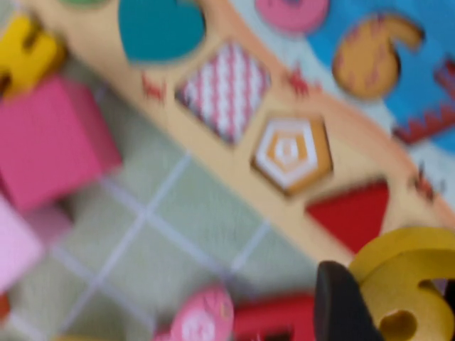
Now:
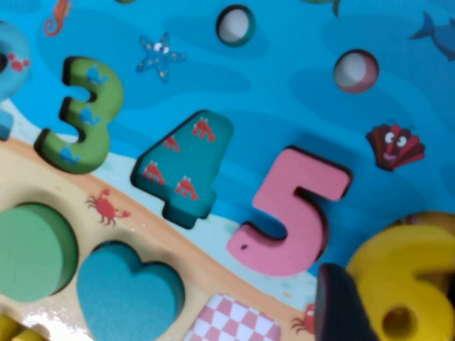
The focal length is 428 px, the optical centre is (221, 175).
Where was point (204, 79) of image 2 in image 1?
out of view
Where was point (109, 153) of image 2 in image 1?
out of view
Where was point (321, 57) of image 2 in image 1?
out of view
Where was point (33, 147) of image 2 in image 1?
out of view
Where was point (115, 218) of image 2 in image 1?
out of view
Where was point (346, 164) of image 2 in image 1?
out of view
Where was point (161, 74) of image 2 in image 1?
out of view
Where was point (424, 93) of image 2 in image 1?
out of view
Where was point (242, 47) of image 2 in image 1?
out of view
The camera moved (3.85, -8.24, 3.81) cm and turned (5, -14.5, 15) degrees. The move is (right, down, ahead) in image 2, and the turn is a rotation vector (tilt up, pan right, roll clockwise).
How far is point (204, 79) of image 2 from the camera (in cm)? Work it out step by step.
Same point in image 1: out of view, so can't triangulate
Depth by eye ≈ 13.8 cm
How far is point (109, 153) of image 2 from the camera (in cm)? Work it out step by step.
Same point in image 1: out of view, so can't triangulate
Depth by eye ≈ 14.9 cm
